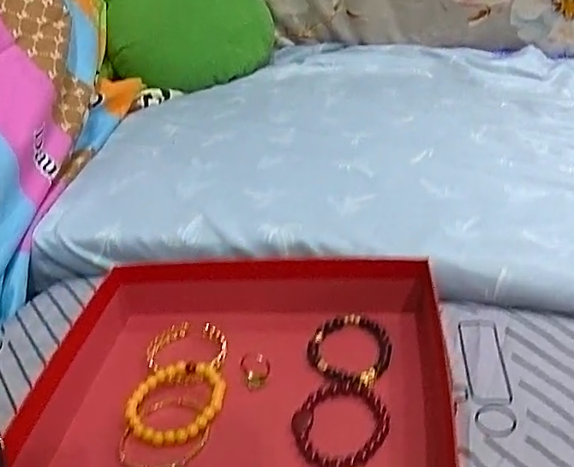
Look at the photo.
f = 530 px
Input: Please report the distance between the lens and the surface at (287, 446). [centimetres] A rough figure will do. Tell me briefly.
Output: Looking through the camera, the surface at (287, 446) is about 29 cm away.
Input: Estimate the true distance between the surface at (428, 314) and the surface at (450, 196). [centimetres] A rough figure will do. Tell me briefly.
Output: The straight-line distance between the surface at (428, 314) and the surface at (450, 196) is 18 cm.
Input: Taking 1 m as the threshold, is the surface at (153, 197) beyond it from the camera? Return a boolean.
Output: false
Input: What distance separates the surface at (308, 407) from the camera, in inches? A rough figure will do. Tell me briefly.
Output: The surface at (308, 407) lies at roughly 12 in from the camera.
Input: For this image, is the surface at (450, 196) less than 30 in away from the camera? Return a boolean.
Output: true
